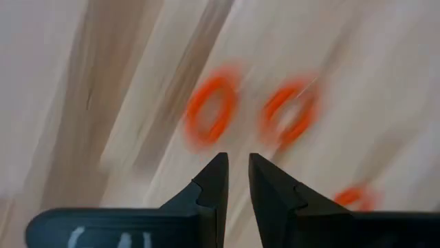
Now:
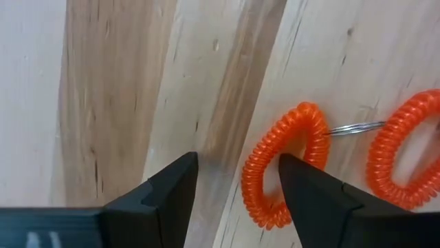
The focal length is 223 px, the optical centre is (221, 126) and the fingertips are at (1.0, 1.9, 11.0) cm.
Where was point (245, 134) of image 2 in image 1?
[191, 90]
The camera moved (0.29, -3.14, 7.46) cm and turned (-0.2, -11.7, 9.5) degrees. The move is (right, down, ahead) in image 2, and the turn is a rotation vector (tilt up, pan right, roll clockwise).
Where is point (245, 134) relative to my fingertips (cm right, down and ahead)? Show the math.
Match in image 1: (191, 90)
Lens distortion: small
Corrected for the turn = (191, 90) rotated by (0.2, 11.7, -9.5) degrees = (231, 91)
Shift in y = 91 - 134 = -43 px
Pixels from centre = 91 - 126 = -35 px
Depth = (focal length × move down - pixels from centre × move ahead) / shift = (223 × (-3.14) - (-35) × 7.46) / (-43) = (-700.22 - (-261.1)) / (-43) = -439.12 / (-43) = 10.2 cm
Right of the camera = (x - centre x) × depth / focal length = (245 - 221) × 10.2 / 223 = 1.1 cm
Down from the camera = (y - centre y) × depth / focal length = (134 - 126) × 10.2 / 223 = 0.4 cm
Offset = (right, down, depth) - fingertips = (1.1, 0.4, 10.2) - (1.0, 1.9, 11.0) = (0.1, -1.5, -0.8) cm
If I closed now, would that point be between the fingertips? maybe
